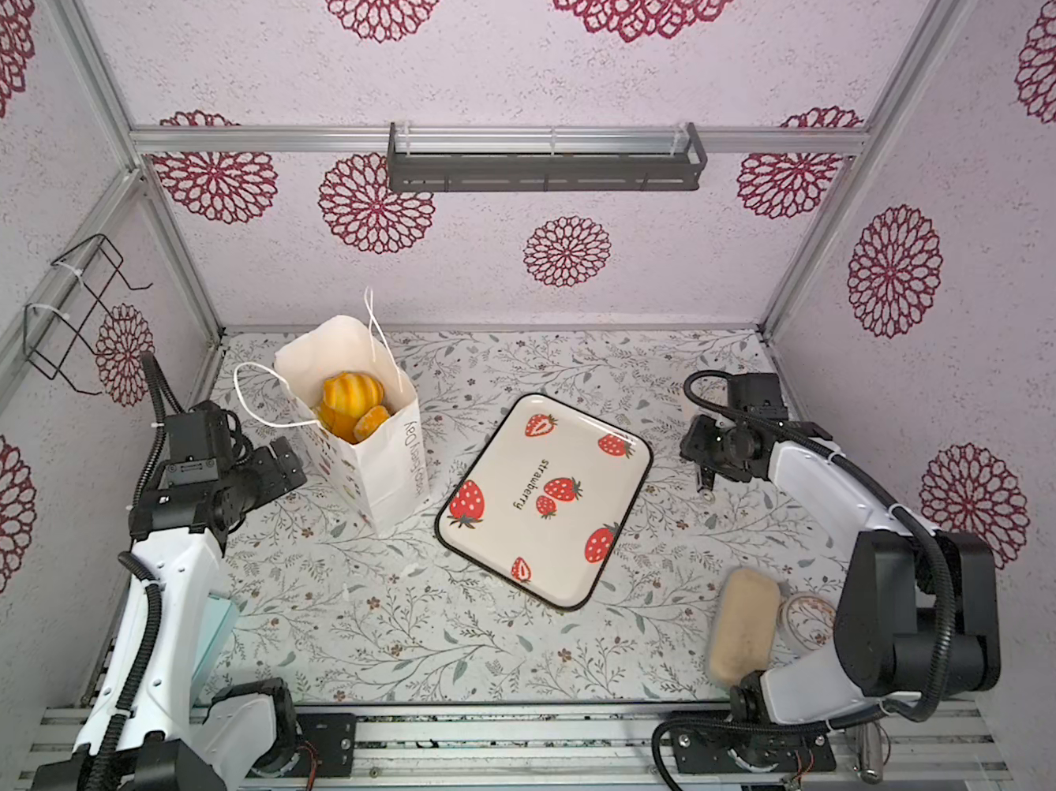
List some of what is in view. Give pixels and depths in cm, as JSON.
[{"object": "metal handled tool", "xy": [874, 757], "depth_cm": 73.3}]
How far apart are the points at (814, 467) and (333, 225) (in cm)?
86.8
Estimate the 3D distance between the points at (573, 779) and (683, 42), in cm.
101.8
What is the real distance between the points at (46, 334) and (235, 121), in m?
0.44
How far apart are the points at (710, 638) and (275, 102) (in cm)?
103.1
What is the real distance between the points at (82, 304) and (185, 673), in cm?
52.3
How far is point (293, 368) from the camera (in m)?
0.88
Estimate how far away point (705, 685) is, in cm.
81.0
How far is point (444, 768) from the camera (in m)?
0.75
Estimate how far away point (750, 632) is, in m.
0.81
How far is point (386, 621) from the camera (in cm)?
86.4
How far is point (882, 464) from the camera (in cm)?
96.3
